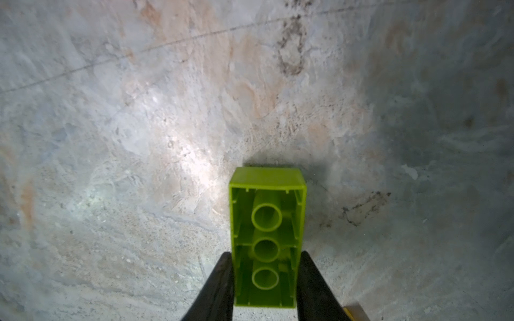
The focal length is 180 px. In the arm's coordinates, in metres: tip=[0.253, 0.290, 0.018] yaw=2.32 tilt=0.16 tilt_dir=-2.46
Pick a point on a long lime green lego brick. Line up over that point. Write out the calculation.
Long lime green lego brick: at (267, 222)
Going straight down, the gripper lands at: (263, 261)
Error right in the image ≈ 0.002 m
Error up in the image ≈ 0.027 m
Image right, in the arm's axes = (cos(yaw), sin(yaw)) = (cos(2.32), sin(2.32)) = (-0.681, 0.732)
Image up, in the arm's axes = (-sin(yaw), cos(yaw)) = (-0.732, -0.681)
Move = error right × image right + error up × image up = 0.002 × (-0.681, 0.732) + 0.027 × (-0.732, -0.681) = (-0.021, -0.017) m
Target = tip + move = (0.253, 0.290) + (-0.021, -0.017) = (0.232, 0.273) m
Distance to move = √((-0.021)² + (-0.017)²) = 0.027 m
Lined up to begin with (within 0.02 m)? 0.027 ≥ 0.02, so no
